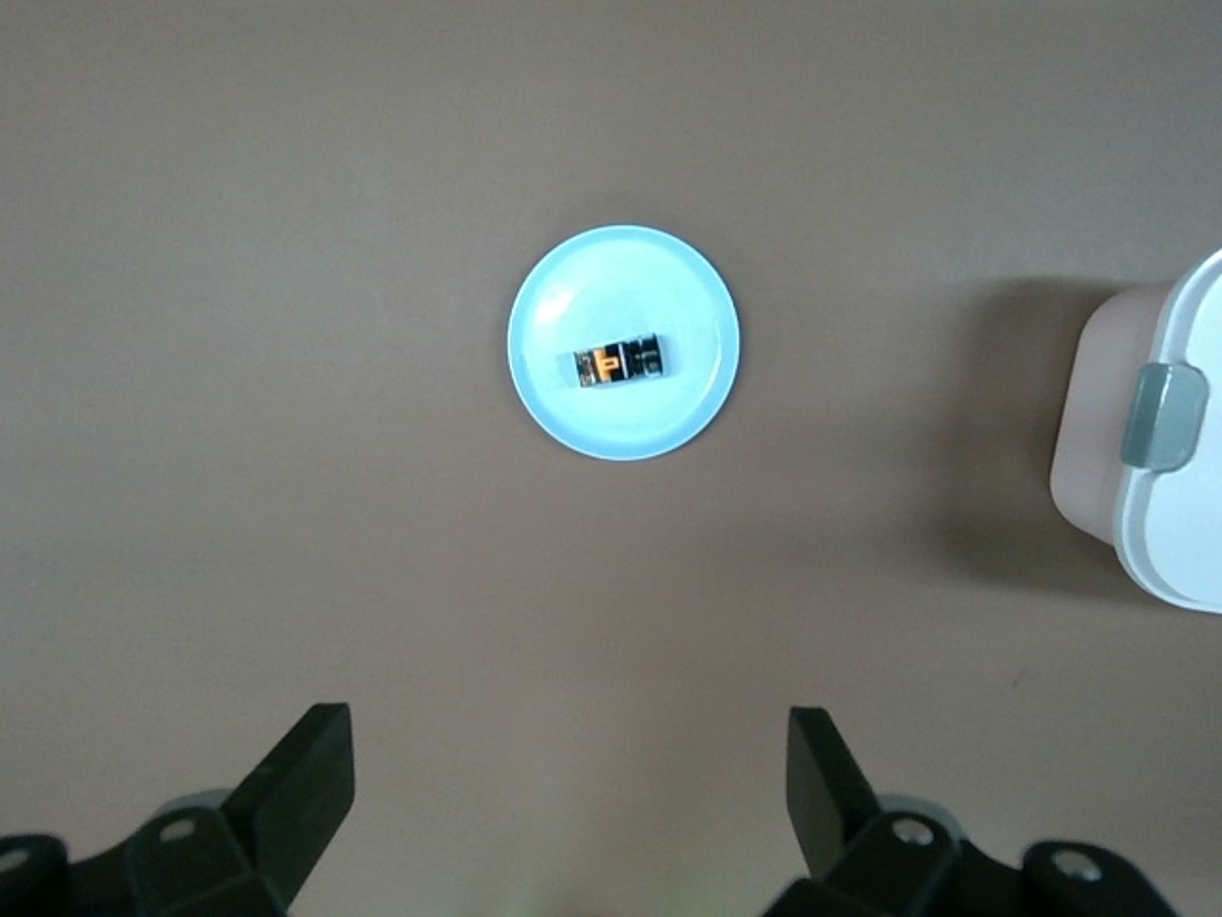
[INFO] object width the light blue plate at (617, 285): 7 inches
